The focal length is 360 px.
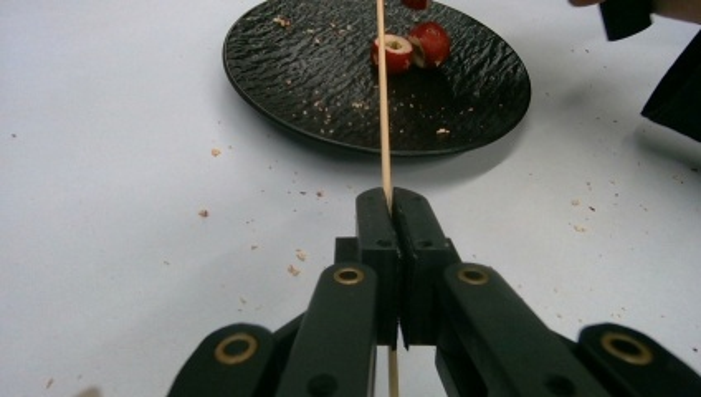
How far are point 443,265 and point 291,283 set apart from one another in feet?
0.315

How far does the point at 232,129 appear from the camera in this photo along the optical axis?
8.46 inches

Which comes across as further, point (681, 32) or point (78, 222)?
point (681, 32)

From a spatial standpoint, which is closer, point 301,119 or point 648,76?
point 301,119

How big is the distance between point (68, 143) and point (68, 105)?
36 mm

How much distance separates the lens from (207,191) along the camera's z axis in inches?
7.26

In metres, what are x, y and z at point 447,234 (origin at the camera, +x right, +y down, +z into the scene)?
(0.049, 0.018, 0.183)

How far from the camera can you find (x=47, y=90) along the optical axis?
0.221 meters

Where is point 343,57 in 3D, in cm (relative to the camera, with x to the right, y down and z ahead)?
(-0.6, -10.3, 26.1)

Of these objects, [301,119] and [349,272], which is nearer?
[349,272]

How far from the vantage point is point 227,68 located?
21.3 cm

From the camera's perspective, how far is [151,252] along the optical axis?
0.524 feet

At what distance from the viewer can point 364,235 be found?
84 mm

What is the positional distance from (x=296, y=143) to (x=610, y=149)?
0.689 feet

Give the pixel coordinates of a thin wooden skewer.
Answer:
(382,116)

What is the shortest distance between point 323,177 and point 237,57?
0.330 ft

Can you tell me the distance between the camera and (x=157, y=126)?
0.690 ft

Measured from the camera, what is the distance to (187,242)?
0.165 meters
